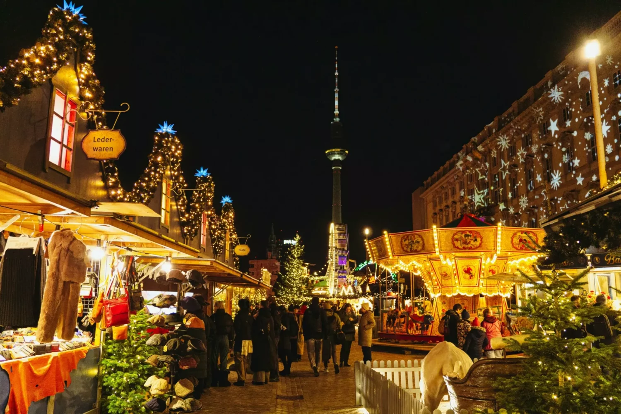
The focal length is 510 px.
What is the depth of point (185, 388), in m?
7.094
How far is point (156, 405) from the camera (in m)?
6.906
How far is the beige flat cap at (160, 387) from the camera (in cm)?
712.1
